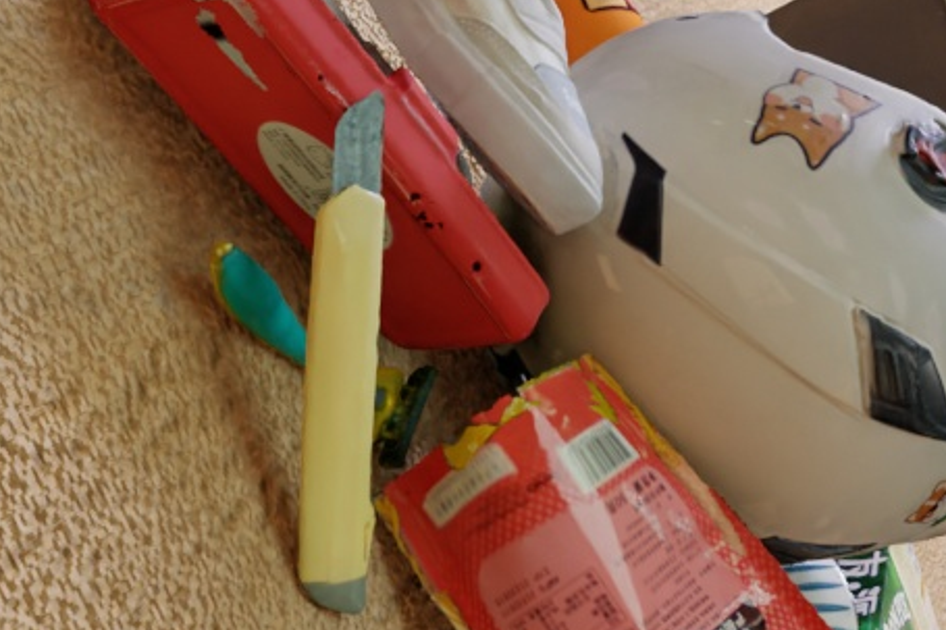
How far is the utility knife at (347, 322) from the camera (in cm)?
64.4
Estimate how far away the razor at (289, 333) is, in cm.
68.5
